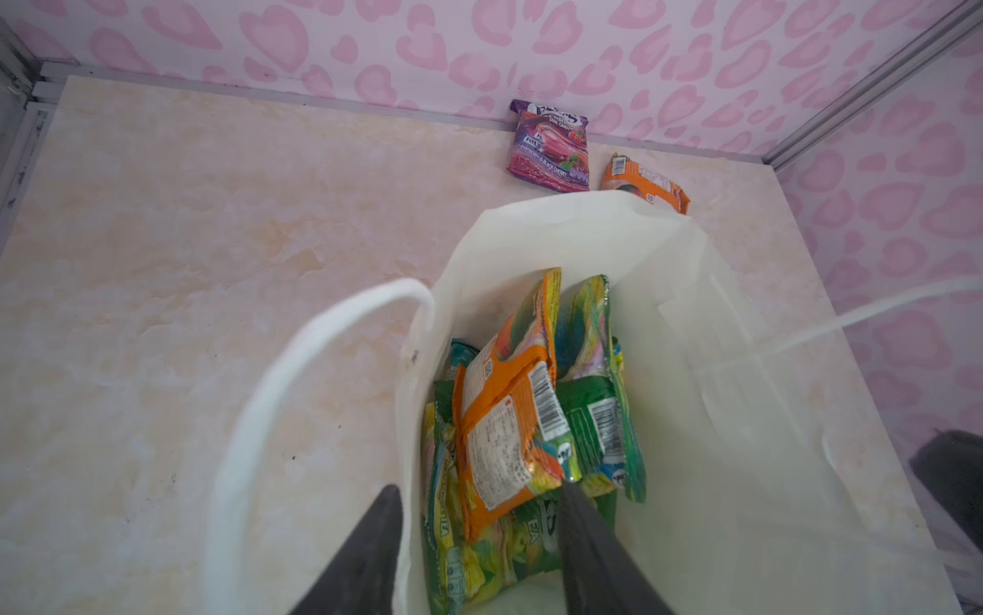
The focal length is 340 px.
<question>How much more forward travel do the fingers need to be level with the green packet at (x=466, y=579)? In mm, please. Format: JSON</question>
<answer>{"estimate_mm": 67}</answer>
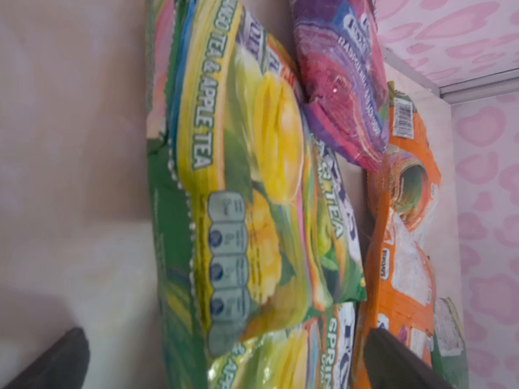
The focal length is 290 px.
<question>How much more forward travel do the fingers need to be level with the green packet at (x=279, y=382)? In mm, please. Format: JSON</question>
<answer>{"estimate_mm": 10}</answer>
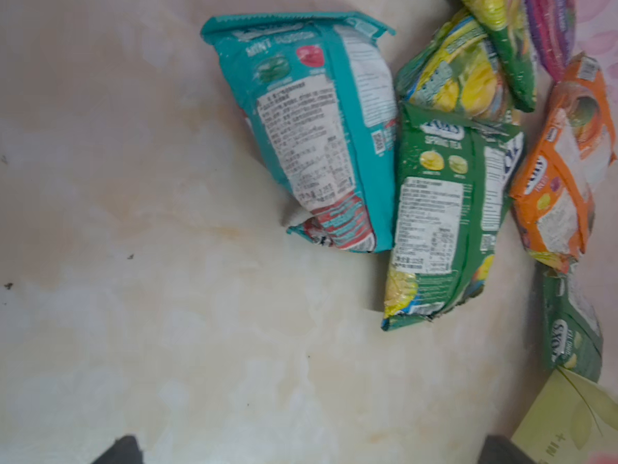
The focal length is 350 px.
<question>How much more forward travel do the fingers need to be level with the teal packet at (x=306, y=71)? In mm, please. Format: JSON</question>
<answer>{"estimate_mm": 137}</answer>
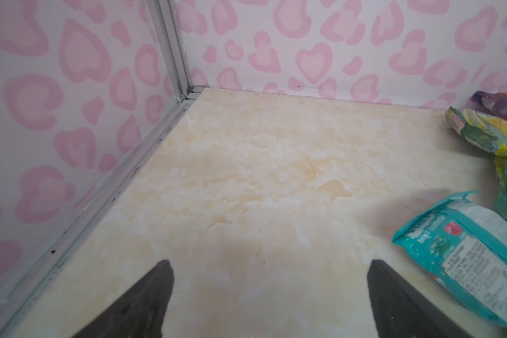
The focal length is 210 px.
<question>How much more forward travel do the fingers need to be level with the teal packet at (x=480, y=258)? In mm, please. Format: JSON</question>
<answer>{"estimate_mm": 51}</answer>
